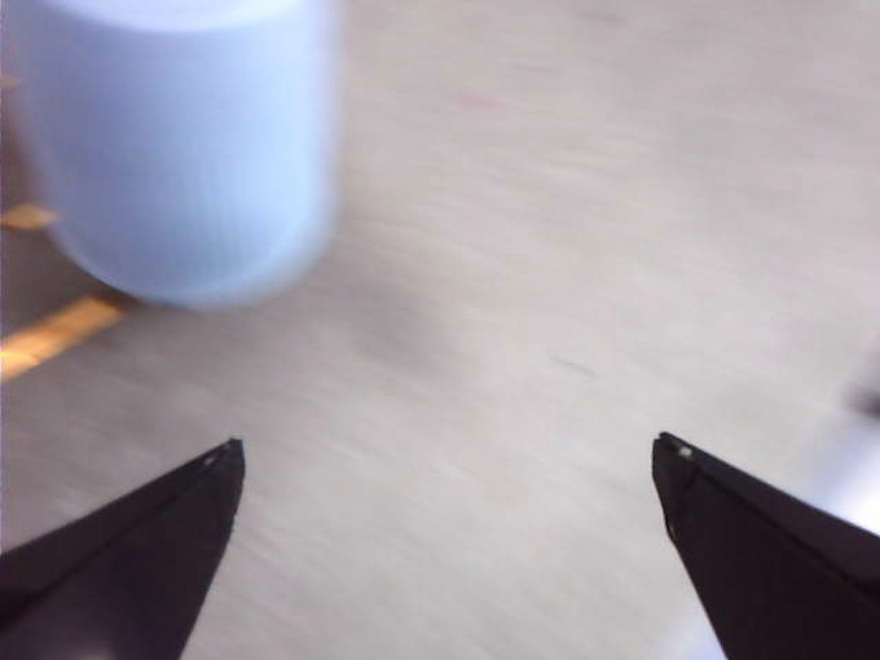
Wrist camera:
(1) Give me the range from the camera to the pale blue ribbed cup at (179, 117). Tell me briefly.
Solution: 117 mm from the camera.
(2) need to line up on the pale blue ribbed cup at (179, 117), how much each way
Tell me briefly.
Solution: Jog 50 mm left and 68 mm up.
